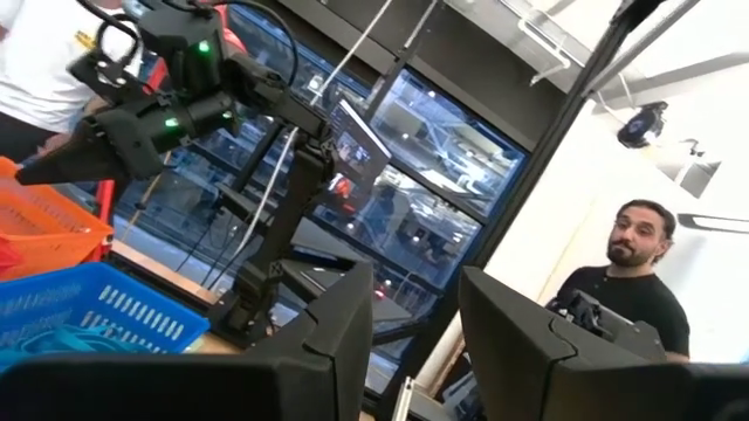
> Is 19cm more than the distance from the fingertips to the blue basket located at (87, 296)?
Nope.
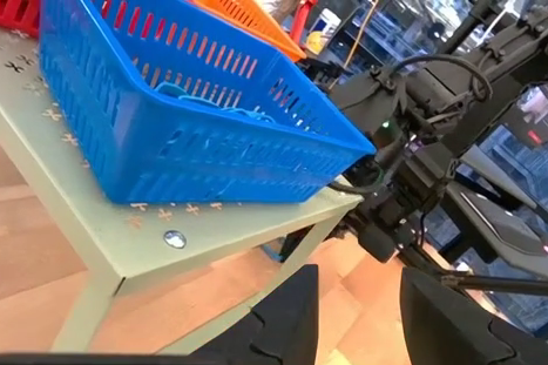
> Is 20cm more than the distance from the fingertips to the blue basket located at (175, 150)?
Yep.
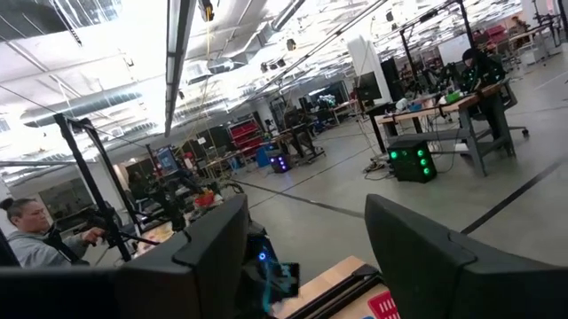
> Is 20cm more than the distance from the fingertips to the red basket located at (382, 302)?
Nope.
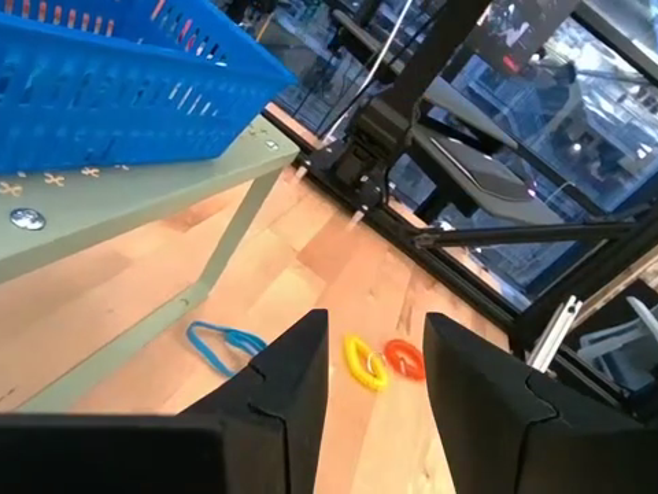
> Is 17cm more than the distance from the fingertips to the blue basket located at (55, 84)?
Yep.
